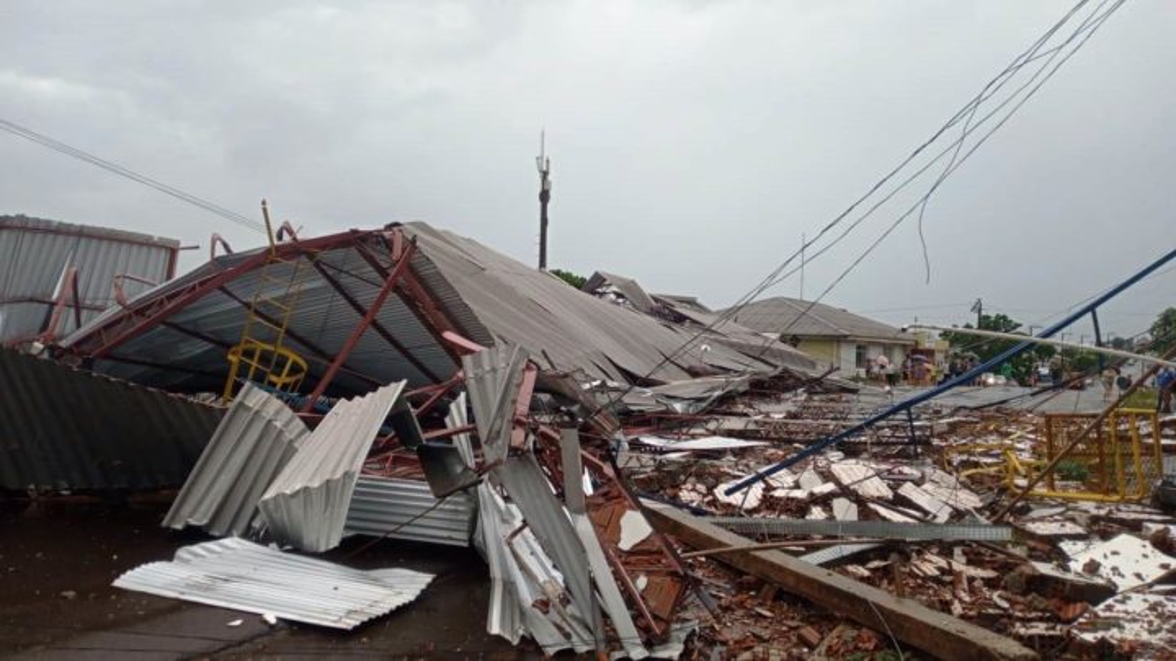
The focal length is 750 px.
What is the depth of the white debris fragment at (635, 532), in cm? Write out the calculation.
Edges: (628, 510), (628, 550)
Real size ~ 23.2 cm
Size in pixels = 550 - 510 = 40 px
Distance from the camera = focal length * real size / size in pixels = 750 * 23.2 / 40 = 435.0 cm
